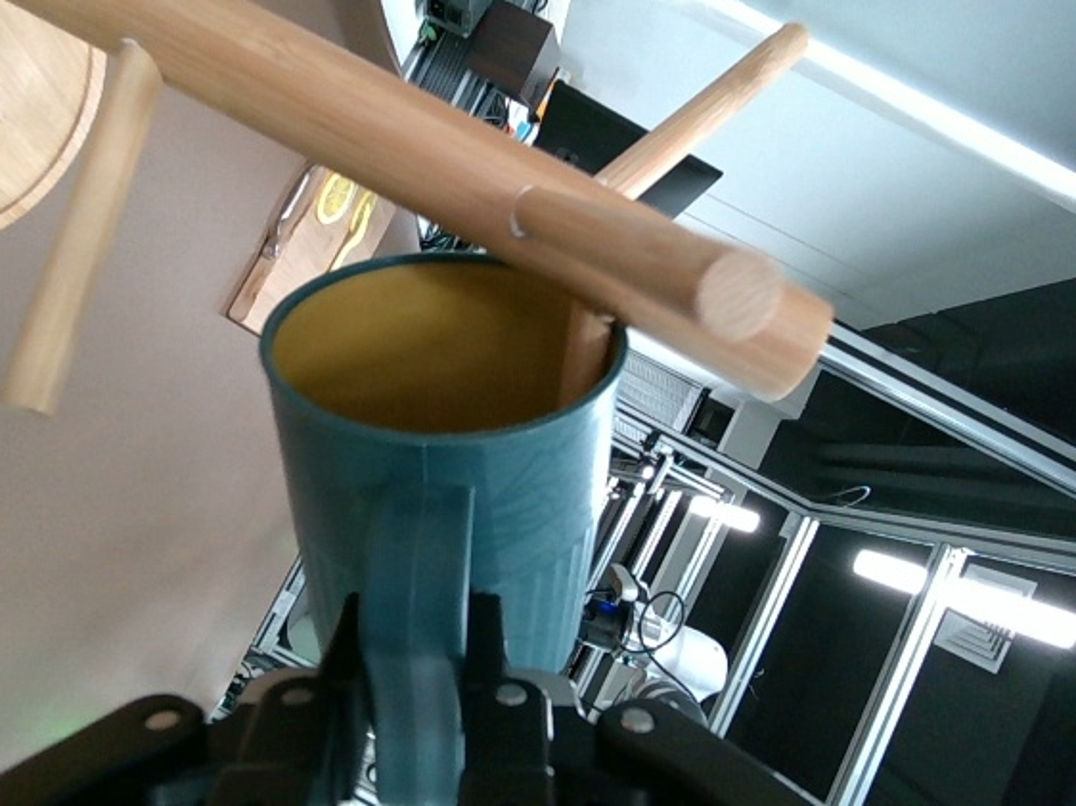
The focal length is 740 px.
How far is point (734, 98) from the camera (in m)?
0.223
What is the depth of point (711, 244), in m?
0.147
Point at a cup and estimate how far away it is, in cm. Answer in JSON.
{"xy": [439, 471], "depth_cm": 13.3}
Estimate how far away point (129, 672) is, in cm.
93.0
